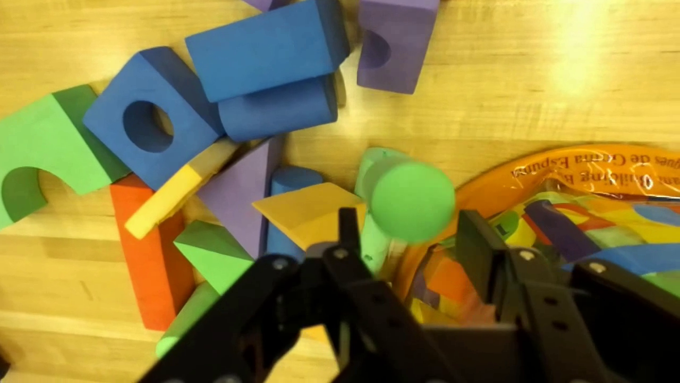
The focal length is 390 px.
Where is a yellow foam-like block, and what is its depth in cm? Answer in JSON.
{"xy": [194, 173], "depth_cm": 24.1}
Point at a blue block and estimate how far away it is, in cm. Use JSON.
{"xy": [156, 81], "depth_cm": 26.0}
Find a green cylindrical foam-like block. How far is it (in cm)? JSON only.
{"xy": [204, 297], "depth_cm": 36.1}
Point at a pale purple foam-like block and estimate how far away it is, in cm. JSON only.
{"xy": [395, 20], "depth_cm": 18.9}
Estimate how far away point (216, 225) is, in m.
0.346
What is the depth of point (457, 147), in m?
0.285
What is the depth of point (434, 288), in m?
0.263
